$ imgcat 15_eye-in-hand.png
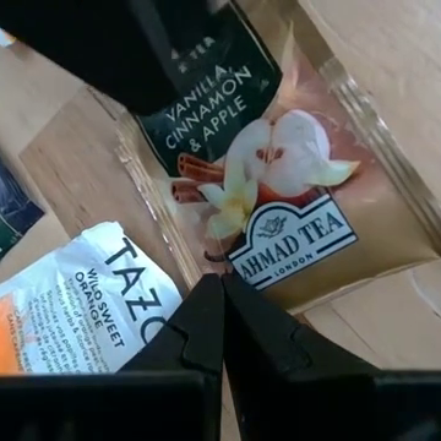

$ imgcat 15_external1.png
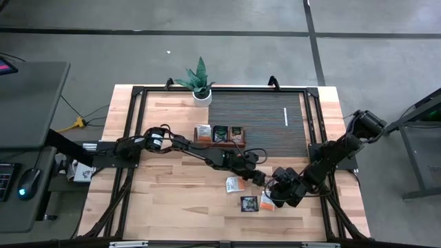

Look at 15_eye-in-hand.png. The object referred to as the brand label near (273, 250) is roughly 3 centimetres long.
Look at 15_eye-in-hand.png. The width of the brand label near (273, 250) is 2 centimetres.
